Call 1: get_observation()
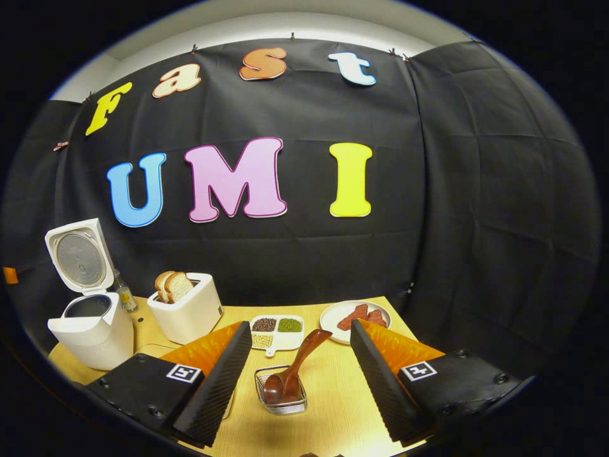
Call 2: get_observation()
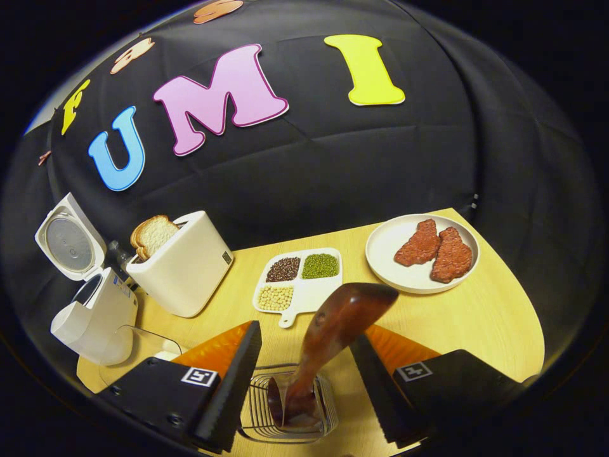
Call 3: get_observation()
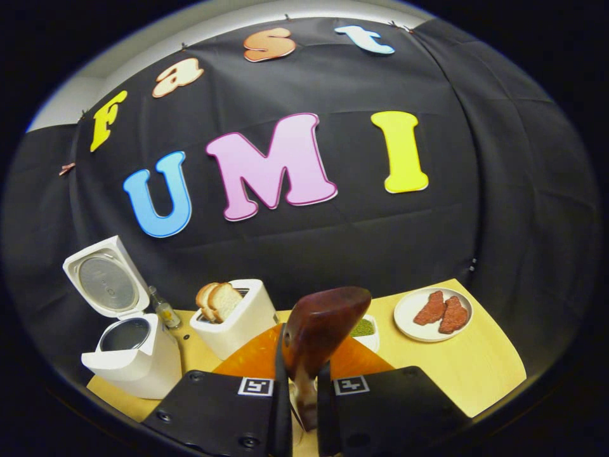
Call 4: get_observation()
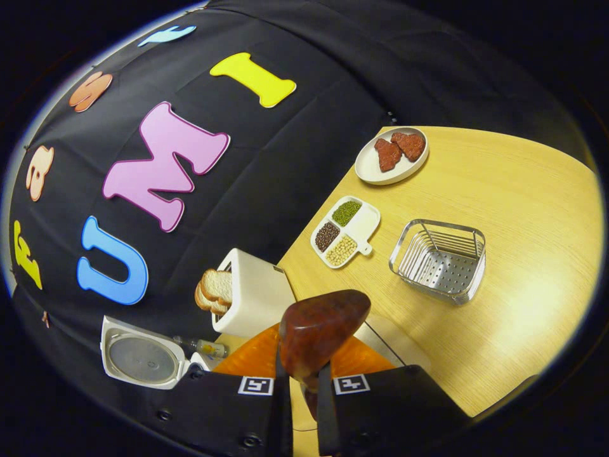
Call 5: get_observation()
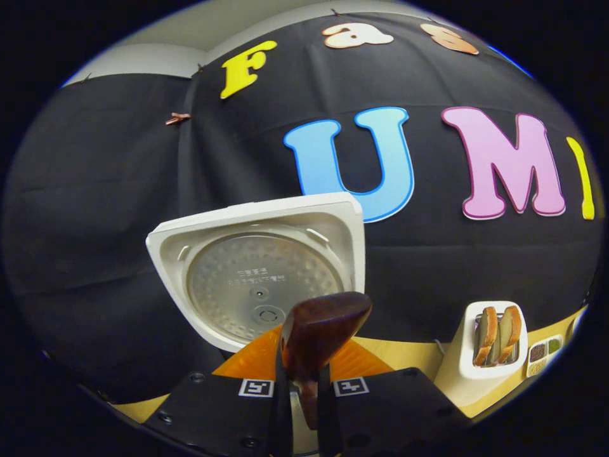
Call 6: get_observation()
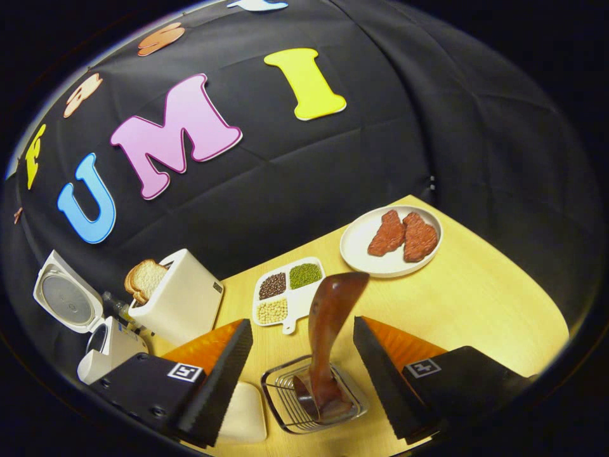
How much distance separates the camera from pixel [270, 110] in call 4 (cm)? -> Around 53.0 cm.
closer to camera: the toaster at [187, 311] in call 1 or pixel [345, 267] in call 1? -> The toaster at [187, 311] in call 1.
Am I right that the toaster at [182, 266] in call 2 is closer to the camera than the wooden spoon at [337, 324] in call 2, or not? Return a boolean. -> False
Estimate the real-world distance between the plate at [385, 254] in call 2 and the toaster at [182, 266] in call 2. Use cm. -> Around 37.4 cm.
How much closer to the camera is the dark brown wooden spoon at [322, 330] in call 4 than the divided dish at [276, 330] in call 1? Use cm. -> 41.7 cm.
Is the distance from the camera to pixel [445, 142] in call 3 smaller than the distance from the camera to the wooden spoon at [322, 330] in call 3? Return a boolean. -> False
